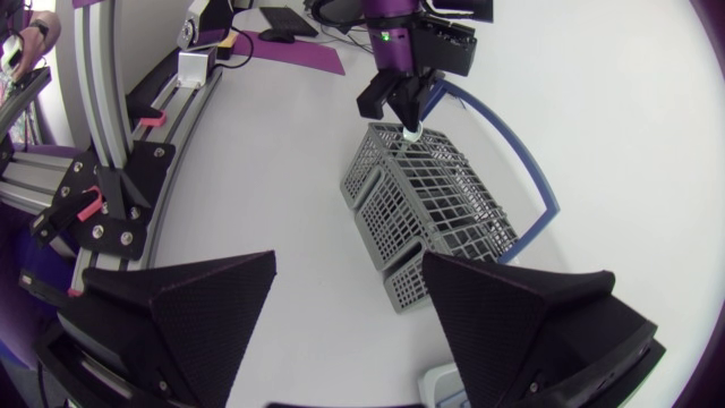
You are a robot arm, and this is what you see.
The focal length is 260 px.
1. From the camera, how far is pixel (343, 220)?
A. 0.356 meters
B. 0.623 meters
A. 0.356 meters
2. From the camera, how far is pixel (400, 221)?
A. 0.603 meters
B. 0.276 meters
B. 0.276 meters
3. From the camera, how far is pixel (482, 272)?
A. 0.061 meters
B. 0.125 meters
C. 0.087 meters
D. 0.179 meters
A. 0.061 meters
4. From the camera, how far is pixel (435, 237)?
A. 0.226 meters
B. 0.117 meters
A. 0.226 meters
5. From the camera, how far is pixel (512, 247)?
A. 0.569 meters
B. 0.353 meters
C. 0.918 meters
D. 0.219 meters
D. 0.219 meters
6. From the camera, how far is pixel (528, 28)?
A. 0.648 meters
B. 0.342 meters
A. 0.648 meters
